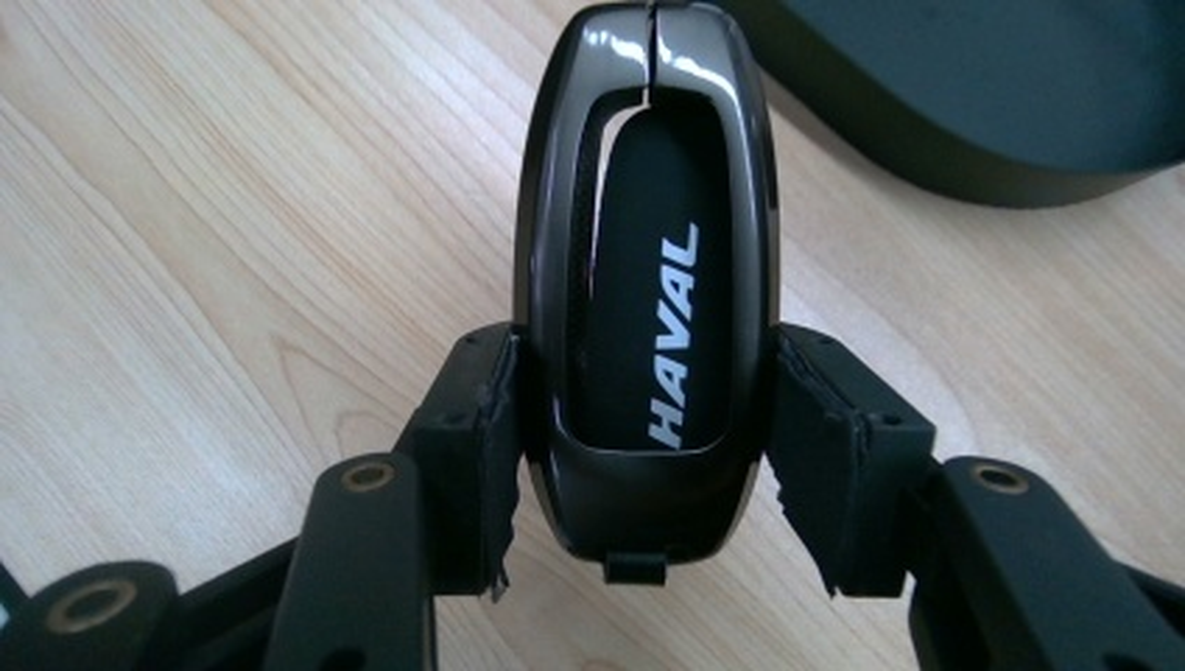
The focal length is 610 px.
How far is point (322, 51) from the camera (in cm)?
19.5
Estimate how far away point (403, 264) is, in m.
0.185
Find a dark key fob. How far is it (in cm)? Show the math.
Position in the image: (646, 194)
Opposite edges: (515, 293), (775, 293)
Span in pixels = 775 - 515 = 260 px
Real span ≈ 3.9 cm
Depth = focal length * real span / span in pixels = 610 * 3.9 / 260 = 9.2 cm
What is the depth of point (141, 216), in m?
0.188
